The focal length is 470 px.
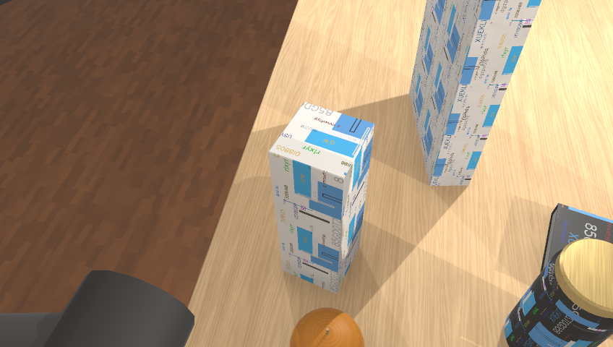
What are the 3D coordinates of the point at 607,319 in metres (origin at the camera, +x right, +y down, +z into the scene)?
(0.244, 0.118, 0.381)

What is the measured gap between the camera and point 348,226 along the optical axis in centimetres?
47.4

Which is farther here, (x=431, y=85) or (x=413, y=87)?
(x=413, y=87)

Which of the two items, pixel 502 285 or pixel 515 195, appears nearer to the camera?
pixel 502 285

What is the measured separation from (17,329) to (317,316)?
292 millimetres

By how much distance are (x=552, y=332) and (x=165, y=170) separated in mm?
1565

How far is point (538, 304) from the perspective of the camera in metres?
0.428

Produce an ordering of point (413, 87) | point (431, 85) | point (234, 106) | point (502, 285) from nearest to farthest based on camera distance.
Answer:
1. point (502, 285)
2. point (431, 85)
3. point (413, 87)
4. point (234, 106)

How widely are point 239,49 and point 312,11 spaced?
1.403 meters

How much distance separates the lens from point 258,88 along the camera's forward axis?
2.076 m

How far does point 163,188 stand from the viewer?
172.7 cm

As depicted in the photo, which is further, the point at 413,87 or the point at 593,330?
the point at 413,87

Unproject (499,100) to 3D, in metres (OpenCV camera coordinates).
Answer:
(0.215, -0.082, 0.525)

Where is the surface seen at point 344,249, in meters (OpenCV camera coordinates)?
(0.040, 0.080, 0.495)

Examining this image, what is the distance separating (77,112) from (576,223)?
1.963m

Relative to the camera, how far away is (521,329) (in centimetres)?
46.5

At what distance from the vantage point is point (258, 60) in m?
2.207

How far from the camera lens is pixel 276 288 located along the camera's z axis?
551mm

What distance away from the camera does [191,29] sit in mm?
2384

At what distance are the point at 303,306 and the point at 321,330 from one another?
0.090 metres

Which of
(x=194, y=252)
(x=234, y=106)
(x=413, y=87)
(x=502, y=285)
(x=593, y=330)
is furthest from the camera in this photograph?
(x=234, y=106)

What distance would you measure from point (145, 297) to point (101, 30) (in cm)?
251.8

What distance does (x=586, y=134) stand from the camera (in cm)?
69.9
